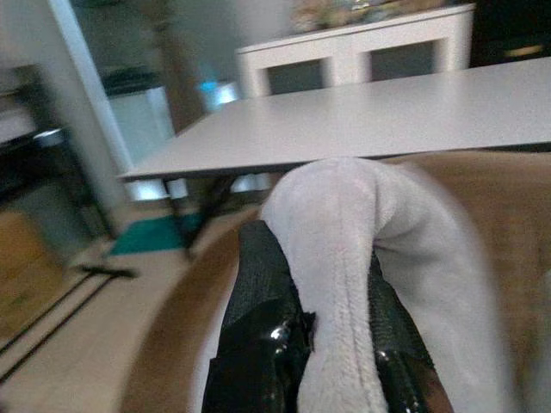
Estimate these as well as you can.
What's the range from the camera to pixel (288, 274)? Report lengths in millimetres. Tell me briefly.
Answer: Pixel (288, 274) has a depth from the camera of 67 millimeters.
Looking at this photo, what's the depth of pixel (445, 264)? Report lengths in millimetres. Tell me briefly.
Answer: The distance from the camera to pixel (445, 264) is 111 millimeters.
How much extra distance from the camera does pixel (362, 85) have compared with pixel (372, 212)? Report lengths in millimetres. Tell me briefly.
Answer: Pixel (362, 85) is farther from the camera than pixel (372, 212) by 948 millimeters.
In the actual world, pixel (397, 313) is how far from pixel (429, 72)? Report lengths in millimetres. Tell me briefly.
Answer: distance from pixel (397, 313) to pixel (429, 72) is roughly 1145 millimeters
